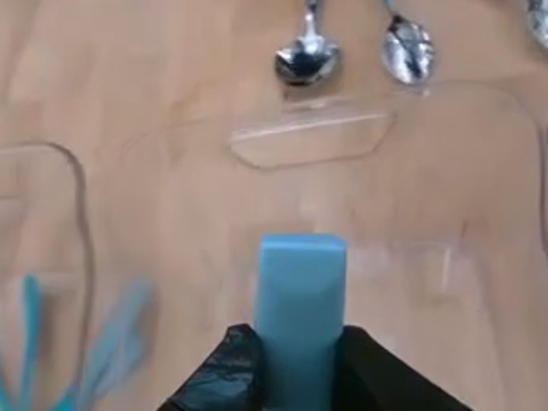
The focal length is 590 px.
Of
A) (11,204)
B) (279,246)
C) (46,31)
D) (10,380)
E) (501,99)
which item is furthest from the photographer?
(46,31)

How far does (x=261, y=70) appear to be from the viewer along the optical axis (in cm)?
40.1

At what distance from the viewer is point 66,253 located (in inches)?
14.24

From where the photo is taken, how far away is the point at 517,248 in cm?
30.5

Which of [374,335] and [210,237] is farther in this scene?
[210,237]

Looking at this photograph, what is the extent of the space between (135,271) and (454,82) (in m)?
0.219

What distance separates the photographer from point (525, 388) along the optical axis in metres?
0.270

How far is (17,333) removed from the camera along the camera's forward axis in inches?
13.37

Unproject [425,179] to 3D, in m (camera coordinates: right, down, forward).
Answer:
(0.083, -0.014, 0.335)

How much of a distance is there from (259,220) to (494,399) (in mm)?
154

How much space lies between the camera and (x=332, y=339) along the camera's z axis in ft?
0.326

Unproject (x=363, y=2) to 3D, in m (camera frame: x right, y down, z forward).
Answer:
(0.059, -0.135, 0.412)

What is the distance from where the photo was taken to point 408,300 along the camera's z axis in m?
0.302

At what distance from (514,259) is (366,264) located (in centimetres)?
7.3

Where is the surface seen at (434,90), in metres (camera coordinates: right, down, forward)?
(0.094, -0.068, 0.364)

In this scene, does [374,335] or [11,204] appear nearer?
[374,335]

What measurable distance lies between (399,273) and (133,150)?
0.192m

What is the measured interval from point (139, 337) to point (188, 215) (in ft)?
0.261

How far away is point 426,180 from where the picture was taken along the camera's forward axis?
1.097 ft

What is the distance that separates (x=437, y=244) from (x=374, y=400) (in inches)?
9.85

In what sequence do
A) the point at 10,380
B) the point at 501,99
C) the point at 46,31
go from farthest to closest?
the point at 46,31, the point at 501,99, the point at 10,380

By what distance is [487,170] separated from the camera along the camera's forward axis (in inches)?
13.01

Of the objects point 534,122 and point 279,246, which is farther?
point 534,122
